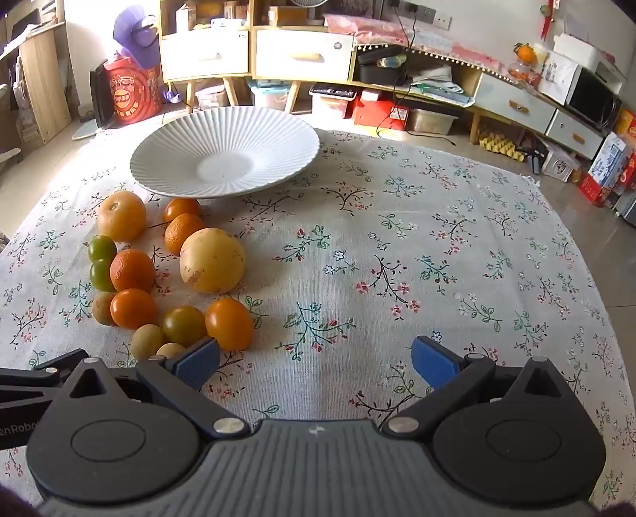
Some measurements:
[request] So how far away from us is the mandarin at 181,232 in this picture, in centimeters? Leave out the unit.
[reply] 21.6
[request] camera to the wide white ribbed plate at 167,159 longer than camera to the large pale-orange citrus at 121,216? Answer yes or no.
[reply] Yes.
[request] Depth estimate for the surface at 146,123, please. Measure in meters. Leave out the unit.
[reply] 1.065
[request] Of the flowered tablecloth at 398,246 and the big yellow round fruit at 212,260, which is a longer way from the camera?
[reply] flowered tablecloth
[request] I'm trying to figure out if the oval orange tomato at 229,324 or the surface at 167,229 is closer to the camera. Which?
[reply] oval orange tomato at 229,324
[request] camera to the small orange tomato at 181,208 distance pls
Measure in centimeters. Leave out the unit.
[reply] 23.9
